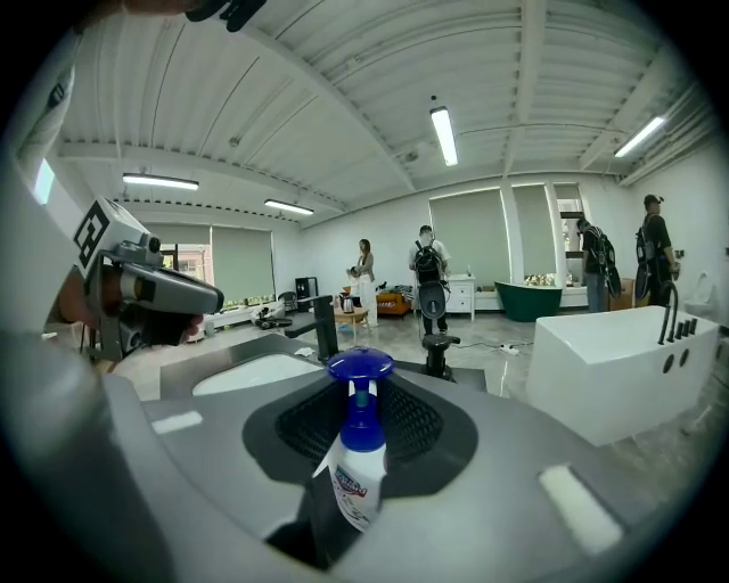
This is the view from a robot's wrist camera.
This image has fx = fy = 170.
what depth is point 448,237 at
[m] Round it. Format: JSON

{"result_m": 3.5}

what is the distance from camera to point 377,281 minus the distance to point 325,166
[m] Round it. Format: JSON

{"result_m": 1.7}

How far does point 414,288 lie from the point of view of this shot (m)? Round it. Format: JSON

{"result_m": 3.9}

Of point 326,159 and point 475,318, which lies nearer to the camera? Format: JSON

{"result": "point 326,159"}

